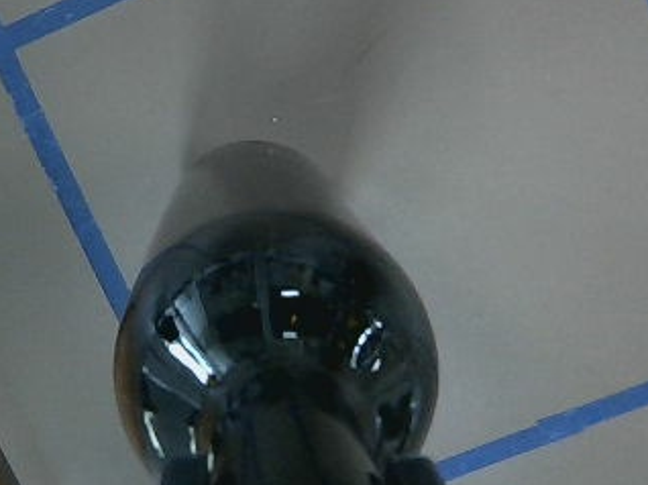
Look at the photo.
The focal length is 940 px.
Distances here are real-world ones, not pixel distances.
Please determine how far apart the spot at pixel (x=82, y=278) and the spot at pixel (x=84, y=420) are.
0.063 m
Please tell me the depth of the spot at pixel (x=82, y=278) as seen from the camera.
0.382 m
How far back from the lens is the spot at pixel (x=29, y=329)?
0.387 m
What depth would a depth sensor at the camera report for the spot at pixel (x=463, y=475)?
0.416 m
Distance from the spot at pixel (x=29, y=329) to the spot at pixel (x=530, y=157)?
0.215 m
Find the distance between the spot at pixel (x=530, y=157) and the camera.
0.378 m
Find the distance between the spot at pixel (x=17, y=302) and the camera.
0.384 m
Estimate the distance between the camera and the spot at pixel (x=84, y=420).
0.400 m
